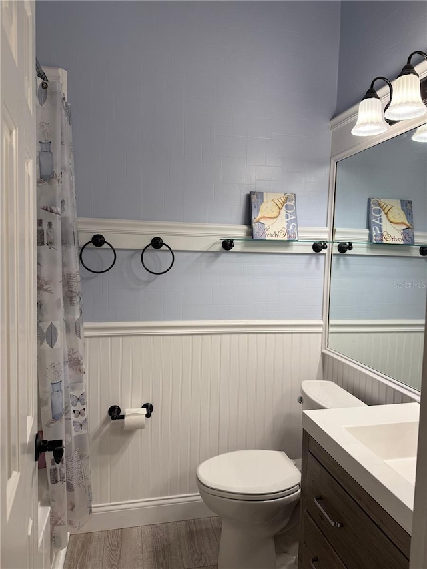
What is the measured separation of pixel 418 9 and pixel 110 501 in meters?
2.72

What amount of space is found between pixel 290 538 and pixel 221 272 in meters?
1.38

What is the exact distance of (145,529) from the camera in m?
2.22

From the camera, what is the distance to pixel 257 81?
7.46 feet

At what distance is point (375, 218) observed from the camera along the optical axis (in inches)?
79.6

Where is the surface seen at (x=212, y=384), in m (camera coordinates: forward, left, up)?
(2.33, 0.01, -0.56)

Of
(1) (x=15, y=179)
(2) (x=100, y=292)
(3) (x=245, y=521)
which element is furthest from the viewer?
(2) (x=100, y=292)

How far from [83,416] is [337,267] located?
152 cm

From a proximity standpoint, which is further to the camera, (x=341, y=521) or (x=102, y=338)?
(x=102, y=338)

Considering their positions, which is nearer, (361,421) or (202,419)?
(361,421)

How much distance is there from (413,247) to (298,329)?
87 centimetres

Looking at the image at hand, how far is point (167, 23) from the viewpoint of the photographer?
213cm

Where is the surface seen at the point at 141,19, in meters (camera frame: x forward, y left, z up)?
(2.10, 0.36, 1.33)

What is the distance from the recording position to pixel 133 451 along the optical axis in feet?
7.33

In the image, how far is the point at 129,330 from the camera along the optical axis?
2193 mm

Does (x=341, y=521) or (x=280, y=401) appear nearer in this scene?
(x=341, y=521)

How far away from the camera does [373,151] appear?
203 centimetres

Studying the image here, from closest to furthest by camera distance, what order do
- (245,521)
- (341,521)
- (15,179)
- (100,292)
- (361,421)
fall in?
(15,179)
(341,521)
(361,421)
(245,521)
(100,292)

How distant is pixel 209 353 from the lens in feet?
7.59

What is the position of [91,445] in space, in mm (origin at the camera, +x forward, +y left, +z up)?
(2184, 635, -839)

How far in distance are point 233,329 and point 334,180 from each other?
3.35 feet

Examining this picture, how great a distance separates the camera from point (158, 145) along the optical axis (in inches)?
85.6

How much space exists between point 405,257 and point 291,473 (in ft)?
3.55
